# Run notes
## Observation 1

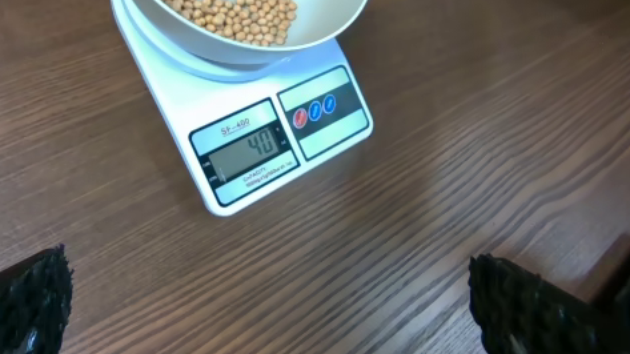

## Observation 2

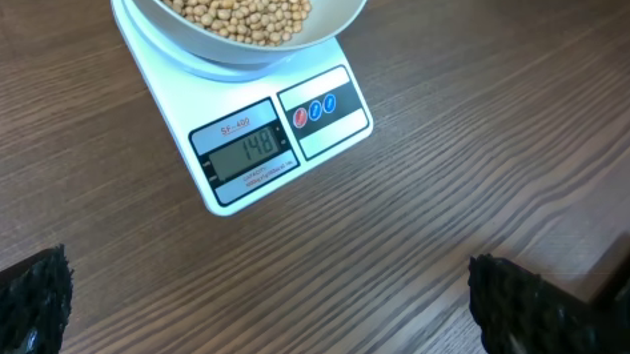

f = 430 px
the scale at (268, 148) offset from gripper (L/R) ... Left: 0.8 centimetres.
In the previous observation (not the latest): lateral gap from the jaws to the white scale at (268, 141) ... Left: 0.8 centimetres.
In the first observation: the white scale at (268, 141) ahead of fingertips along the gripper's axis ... 20.0 centimetres.
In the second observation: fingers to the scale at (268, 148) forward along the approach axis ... 19.7 centimetres.
